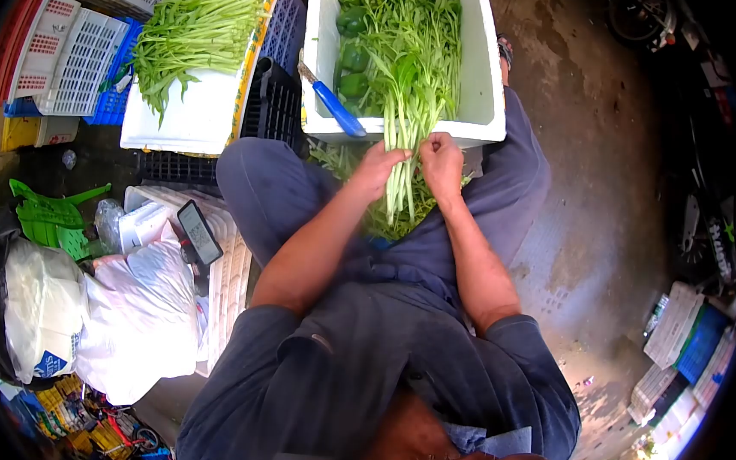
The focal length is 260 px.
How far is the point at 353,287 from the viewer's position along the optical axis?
0.384 meters

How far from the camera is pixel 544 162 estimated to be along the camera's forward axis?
0.438m

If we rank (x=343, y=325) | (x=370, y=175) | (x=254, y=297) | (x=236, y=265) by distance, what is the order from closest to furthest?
(x=343, y=325)
(x=254, y=297)
(x=370, y=175)
(x=236, y=265)

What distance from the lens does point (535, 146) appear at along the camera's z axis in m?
0.467

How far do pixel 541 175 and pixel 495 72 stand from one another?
251 mm

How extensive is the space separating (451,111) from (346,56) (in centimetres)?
34.9

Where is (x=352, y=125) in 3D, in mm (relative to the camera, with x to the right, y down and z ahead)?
(-29, -206, 490)

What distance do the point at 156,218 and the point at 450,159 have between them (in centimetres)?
78.4

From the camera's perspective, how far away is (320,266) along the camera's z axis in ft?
1.259

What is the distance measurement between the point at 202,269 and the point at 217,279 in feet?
0.322

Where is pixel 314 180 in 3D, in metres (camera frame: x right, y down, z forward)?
(-0.103, -0.095, 0.492)

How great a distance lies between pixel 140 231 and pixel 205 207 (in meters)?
0.232

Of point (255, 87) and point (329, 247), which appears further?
point (255, 87)

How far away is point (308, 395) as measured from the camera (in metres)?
0.186

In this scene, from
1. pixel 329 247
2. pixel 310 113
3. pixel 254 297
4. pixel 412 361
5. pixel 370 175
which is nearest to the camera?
pixel 412 361

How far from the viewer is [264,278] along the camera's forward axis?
1.176ft

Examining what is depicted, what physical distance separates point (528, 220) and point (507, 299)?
0.183 m

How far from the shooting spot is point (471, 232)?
41.3cm

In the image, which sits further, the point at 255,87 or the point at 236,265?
the point at 236,265

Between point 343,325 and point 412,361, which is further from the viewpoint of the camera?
point 343,325

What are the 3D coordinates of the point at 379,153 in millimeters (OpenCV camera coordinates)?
(21, -137, 459)

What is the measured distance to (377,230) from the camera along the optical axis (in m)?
0.745

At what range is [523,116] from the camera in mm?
537
